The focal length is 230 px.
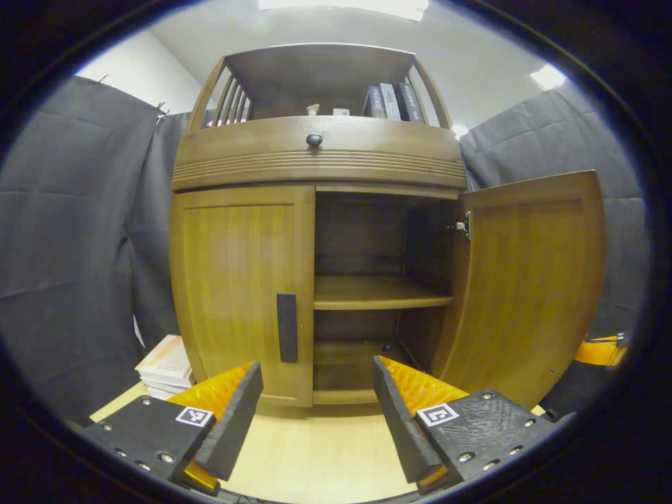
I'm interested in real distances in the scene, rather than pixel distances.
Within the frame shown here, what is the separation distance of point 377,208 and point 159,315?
1.11m

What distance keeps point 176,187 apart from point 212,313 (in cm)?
28.7

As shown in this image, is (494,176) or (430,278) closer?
(430,278)

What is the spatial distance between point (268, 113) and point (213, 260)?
0.73m

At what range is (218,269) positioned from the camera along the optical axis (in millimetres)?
357

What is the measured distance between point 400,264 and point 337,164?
508 mm

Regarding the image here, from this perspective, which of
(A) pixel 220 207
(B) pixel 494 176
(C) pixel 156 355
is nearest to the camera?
(A) pixel 220 207

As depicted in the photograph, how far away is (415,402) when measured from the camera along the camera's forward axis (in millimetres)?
84

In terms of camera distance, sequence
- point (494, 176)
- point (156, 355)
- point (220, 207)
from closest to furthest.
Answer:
point (220, 207), point (156, 355), point (494, 176)

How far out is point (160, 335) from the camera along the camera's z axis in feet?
2.56

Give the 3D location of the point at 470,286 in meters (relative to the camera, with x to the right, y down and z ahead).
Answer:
(0.243, 0.068, 0.347)

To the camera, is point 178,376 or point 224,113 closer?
point 178,376

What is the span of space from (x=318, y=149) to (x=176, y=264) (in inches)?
14.12

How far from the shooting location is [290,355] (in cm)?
34.6

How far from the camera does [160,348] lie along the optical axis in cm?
49.2

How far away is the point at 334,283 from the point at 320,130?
0.39 m

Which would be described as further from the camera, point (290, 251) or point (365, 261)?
point (365, 261)

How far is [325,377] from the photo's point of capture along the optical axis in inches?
20.05

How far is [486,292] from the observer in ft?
0.98

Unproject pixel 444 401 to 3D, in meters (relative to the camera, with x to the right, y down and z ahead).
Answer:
(0.058, 0.086, 0.080)

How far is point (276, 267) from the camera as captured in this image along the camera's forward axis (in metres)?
0.36

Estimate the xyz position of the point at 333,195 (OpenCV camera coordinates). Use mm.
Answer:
(-3, -116, 393)

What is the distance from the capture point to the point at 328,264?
748 millimetres
